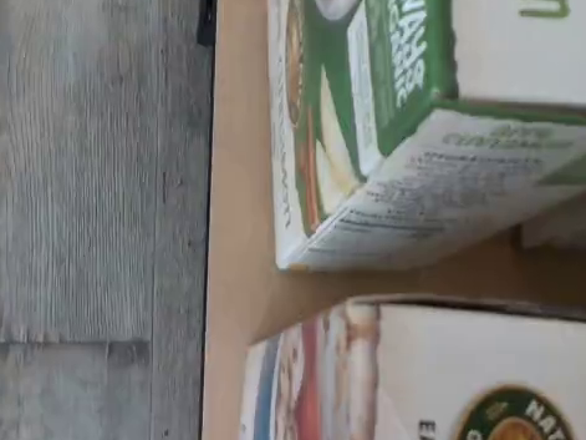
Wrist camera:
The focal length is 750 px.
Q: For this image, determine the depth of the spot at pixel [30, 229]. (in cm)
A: About 39.7cm.
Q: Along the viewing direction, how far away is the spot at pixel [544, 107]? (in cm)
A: About 13.7cm.
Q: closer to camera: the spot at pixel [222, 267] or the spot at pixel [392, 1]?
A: The spot at pixel [392, 1].
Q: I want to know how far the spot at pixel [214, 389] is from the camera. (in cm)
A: About 31.6cm.
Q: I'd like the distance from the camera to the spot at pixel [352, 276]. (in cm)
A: About 32.9cm.
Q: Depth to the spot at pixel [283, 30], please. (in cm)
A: About 28.8cm.
